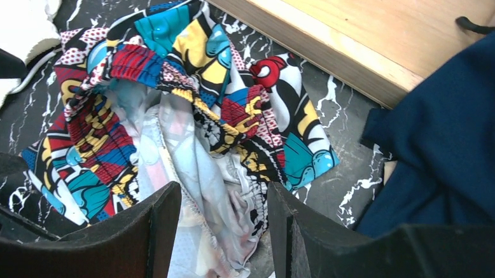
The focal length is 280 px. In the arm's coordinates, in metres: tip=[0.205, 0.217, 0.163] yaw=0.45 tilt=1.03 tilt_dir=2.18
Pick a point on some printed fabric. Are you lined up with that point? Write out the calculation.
Printed fabric: at (183, 117)
Where the gripper would land, going straight down: (254, 190)
Offset right in the image: about -0.046 m
Offset up in the image: about 0.056 m
Image right, in the arm's axes = (cos(yaw), sin(yaw)) = (cos(0.45), sin(0.45)) = (0.900, 0.435)
Image up, in the arm's axes = (-sin(yaw), cos(yaw)) = (-0.435, 0.900)
Move = offset right * image right + offset up * image up = -0.046 * (0.900, 0.435) + 0.056 * (-0.435, 0.900) = (-0.066, 0.030) m
New position = tip + move = (0.205, 0.217) + (-0.066, 0.030) = (0.139, 0.247) m
Length of the move = sqrt((-0.066)^2 + 0.030^2) = 0.072 m
Lined up (within 0.02 m)? 0.072 >= 0.02, so no
